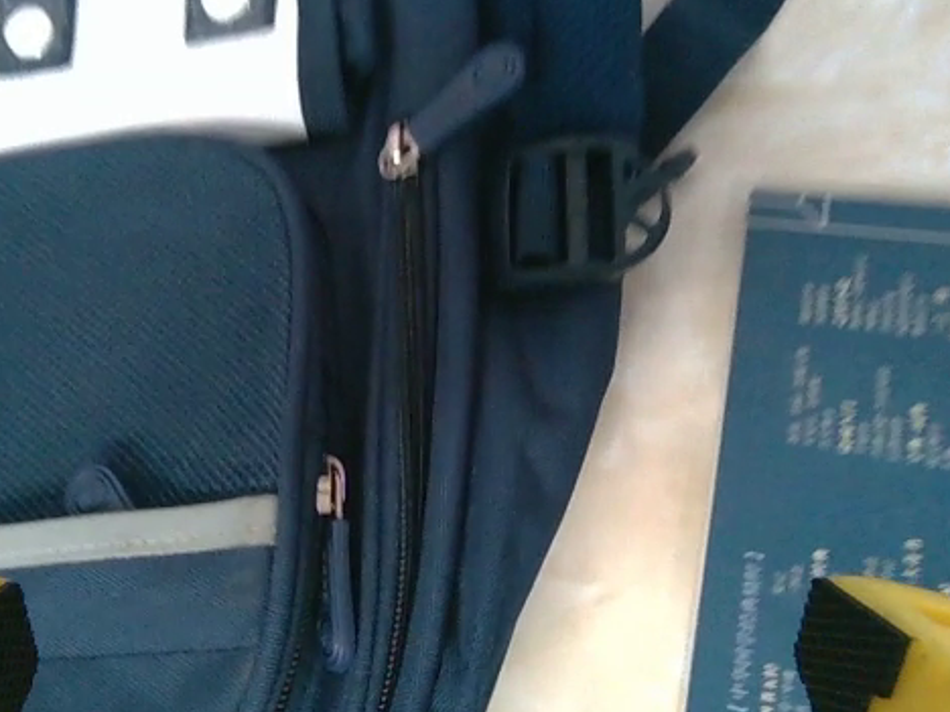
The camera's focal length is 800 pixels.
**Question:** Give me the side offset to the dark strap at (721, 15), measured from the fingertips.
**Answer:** right 8.3 centimeters

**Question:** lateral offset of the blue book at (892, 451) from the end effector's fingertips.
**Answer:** right 10.4 centimeters

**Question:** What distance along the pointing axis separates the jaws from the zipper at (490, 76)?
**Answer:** 11.4 centimeters

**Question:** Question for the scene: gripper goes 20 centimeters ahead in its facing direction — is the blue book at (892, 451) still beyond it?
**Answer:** no

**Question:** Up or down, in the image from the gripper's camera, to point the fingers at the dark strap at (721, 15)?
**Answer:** up

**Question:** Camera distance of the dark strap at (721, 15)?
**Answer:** 21.4 centimeters

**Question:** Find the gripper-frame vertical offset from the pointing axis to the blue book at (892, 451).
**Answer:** down 2.9 centimeters

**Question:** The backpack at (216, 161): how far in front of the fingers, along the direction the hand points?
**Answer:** 11.9 centimeters

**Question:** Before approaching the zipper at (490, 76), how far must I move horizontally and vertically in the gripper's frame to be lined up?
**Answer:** right 1.7 centimeters / up 4.4 centimeters

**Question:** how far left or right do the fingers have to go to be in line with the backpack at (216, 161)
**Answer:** left 4.7 centimeters

